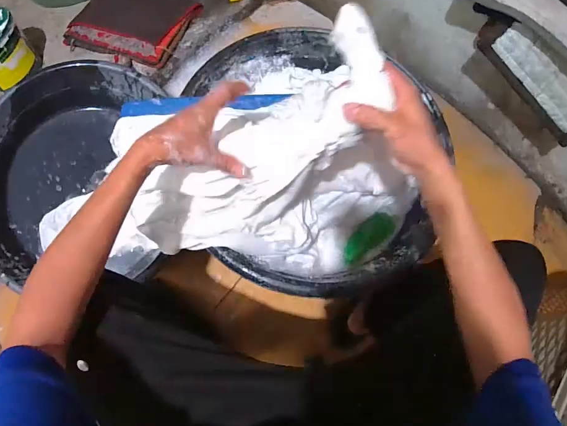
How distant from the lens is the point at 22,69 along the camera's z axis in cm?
74.1

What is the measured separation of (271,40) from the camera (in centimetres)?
71.3

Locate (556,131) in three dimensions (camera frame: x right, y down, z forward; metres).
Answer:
(0.647, -0.185, 0.706)

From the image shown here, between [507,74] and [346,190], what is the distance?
0.47 metres

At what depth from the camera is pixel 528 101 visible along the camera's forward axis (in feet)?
2.32

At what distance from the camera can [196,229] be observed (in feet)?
1.87

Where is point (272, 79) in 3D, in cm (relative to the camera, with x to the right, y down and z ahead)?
(-1.8, -27.3, 75.0)

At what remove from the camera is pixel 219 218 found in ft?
1.88

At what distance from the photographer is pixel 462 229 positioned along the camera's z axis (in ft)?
1.17

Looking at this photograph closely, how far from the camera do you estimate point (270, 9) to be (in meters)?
0.99

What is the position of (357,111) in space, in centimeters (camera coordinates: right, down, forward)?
(7.4, -9.8, 35.8)

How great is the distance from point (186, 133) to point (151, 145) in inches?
1.60

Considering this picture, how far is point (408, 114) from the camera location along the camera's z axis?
35.9 cm

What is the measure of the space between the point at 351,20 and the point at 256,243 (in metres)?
0.37

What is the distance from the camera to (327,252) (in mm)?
702

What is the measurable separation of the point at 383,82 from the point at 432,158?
9.2 centimetres
